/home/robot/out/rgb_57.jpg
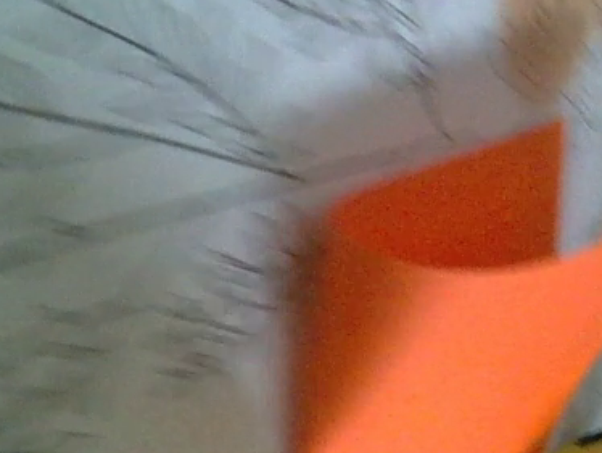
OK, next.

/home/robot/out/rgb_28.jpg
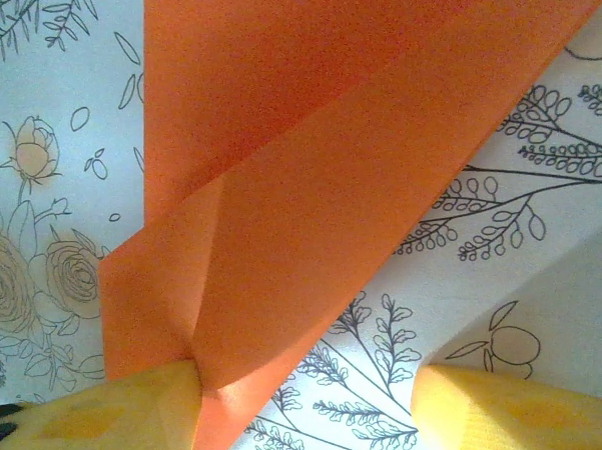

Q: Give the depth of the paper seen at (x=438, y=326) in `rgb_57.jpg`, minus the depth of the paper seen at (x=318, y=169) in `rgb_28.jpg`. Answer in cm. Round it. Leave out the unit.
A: 4
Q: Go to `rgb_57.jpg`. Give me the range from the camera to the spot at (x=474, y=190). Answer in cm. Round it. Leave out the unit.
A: 12
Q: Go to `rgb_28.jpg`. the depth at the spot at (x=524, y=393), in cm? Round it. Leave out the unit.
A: 7
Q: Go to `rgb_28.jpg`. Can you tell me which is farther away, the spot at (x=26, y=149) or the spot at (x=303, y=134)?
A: spot at (x=26, y=149)
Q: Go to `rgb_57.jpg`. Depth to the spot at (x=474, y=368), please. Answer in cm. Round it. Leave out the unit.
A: 13
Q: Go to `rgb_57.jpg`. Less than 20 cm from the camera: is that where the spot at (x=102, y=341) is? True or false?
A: true
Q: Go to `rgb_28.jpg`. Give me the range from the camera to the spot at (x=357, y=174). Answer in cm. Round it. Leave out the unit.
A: 8
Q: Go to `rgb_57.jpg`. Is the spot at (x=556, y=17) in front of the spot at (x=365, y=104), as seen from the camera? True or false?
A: false
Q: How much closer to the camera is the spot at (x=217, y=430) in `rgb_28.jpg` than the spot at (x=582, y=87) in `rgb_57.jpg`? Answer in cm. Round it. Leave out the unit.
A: 5
